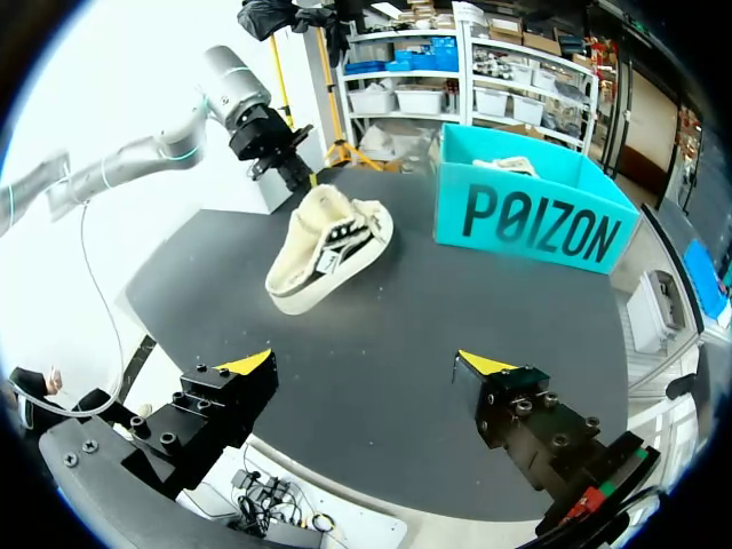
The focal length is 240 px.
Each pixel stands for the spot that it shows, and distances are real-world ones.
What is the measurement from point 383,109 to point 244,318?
224.2cm

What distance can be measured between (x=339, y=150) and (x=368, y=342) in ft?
7.56

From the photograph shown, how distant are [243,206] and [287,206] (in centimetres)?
13.9

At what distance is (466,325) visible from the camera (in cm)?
30.7

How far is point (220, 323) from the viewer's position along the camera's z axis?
0.35 m

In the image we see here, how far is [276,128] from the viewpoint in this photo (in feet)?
0.95

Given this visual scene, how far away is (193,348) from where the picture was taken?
1.060ft

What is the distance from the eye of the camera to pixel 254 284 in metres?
0.41

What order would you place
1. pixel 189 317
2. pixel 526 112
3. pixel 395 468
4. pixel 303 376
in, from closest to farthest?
pixel 395 468 → pixel 303 376 → pixel 189 317 → pixel 526 112

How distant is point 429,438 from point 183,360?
395 mm

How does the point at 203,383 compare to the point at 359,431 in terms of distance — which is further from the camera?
the point at 359,431

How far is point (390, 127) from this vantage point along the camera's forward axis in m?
2.18

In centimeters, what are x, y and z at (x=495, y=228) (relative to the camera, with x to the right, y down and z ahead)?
(21.3, -7.3, 35.6)

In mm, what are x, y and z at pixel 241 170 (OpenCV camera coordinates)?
(-303, -245, 493)

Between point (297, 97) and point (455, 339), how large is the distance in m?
2.36

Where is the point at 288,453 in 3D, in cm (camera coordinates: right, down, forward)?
(-9.2, 21.3, 21.5)

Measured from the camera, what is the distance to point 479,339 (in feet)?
0.95

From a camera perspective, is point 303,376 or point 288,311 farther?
point 288,311

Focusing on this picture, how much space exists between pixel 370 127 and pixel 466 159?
2.17 metres

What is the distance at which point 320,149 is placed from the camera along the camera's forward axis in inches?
27.07

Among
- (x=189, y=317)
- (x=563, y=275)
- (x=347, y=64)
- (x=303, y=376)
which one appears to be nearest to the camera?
(x=303, y=376)

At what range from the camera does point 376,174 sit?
64.9 cm

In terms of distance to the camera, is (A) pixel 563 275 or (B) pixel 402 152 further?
(B) pixel 402 152
